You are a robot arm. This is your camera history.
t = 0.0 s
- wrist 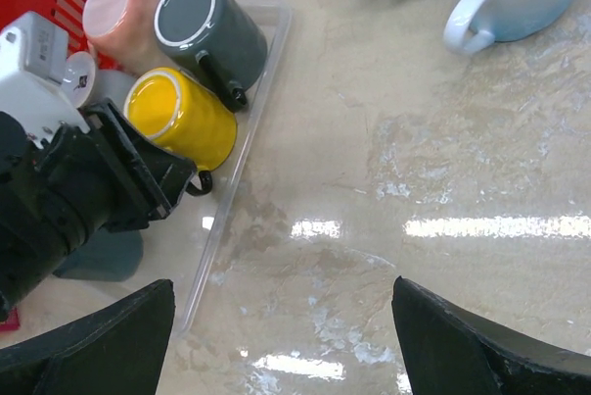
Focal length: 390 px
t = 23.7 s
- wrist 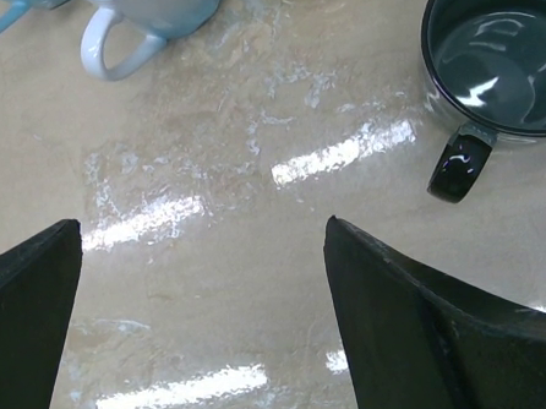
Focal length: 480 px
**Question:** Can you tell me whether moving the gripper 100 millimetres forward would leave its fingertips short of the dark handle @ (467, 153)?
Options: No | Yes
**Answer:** No

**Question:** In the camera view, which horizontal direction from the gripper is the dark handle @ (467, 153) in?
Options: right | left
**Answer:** right

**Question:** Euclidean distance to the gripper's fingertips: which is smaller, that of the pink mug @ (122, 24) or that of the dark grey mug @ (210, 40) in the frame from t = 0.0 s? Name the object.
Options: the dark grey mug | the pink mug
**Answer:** the dark grey mug

